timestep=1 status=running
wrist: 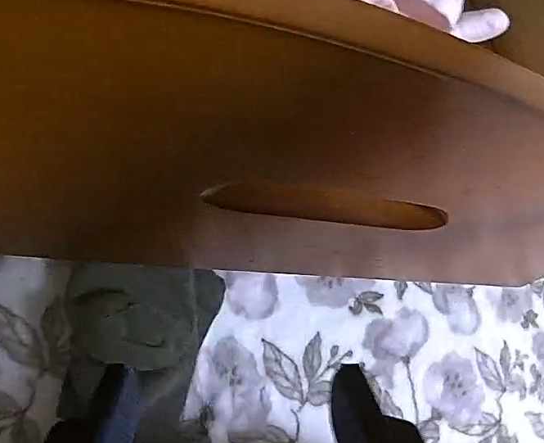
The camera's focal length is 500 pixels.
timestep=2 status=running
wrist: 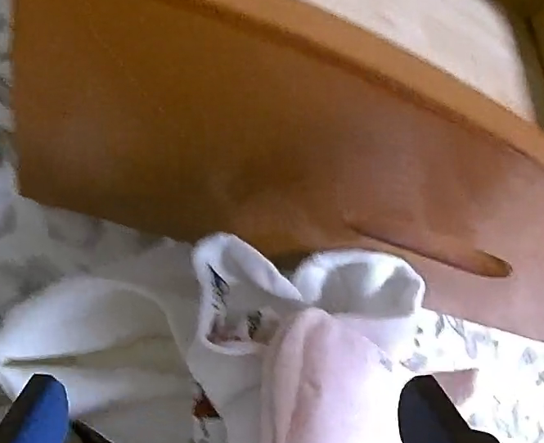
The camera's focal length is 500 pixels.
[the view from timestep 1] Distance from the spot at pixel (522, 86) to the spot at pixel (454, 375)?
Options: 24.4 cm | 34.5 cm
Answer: 34.5 cm
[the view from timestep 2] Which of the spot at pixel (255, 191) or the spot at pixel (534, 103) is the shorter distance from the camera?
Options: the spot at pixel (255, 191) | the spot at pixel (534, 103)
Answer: the spot at pixel (255, 191)
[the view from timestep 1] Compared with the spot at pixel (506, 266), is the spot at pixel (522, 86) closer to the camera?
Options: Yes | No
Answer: Yes
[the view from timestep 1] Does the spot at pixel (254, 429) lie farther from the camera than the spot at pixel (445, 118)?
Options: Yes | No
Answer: Yes
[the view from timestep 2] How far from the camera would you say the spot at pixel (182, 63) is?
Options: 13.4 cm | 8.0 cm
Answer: 13.4 cm
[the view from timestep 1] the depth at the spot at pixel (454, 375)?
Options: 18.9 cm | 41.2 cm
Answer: 41.2 cm
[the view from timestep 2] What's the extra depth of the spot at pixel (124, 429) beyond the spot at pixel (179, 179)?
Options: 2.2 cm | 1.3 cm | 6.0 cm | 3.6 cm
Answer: 6.0 cm
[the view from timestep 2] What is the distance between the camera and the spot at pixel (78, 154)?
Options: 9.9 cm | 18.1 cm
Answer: 18.1 cm
